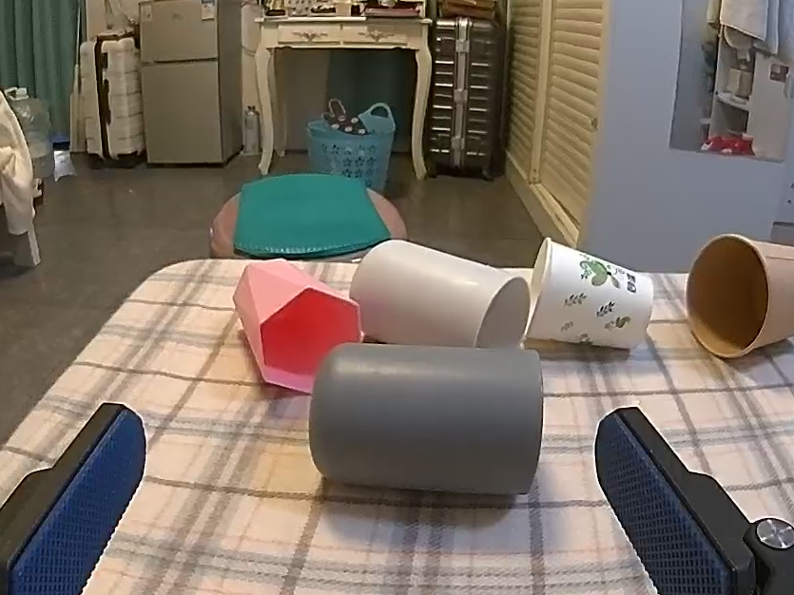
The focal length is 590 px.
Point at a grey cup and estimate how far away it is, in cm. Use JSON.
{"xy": [426, 430], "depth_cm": 24.0}
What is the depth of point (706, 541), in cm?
6.6
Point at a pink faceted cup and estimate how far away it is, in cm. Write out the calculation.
Pixel: (296, 324)
Endpoints: (260, 376), (317, 279)
Size in the image = √((317 − 260)² + (376 − 279)²) = 113 px
Actual size ≈ 6.5 cm
Distance from the camera = focal length × actual size ÷ size in the image = 590 × 6.5 ÷ 113 = 33.9 cm
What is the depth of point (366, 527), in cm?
24.7
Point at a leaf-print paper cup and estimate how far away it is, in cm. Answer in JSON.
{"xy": [589, 294], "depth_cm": 35.8}
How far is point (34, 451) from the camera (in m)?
0.28
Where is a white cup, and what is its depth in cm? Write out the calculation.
Pixel: (438, 292)
Endpoints: (350, 290), (533, 299)
Size in the image = √((533 − 350)² + (299 − 290)²) = 183 px
Actual size ≈ 11.6 cm
Distance from the camera = focal length × actual size ÷ size in the image = 590 × 11.6 ÷ 183 = 37.4 cm
